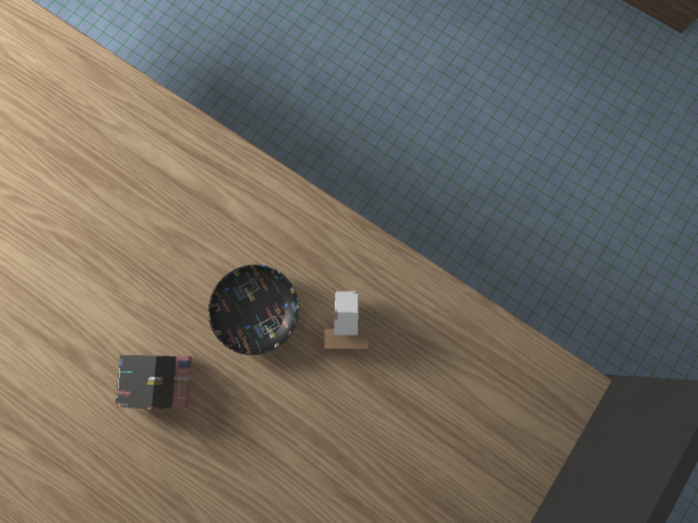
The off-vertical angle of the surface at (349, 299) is 35°.
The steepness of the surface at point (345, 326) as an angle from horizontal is 35°.
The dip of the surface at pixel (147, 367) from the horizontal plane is 25°.
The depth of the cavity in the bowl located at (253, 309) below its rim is 0.035 metres.
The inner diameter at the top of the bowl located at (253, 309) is 0.164 metres.
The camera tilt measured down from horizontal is 79°.
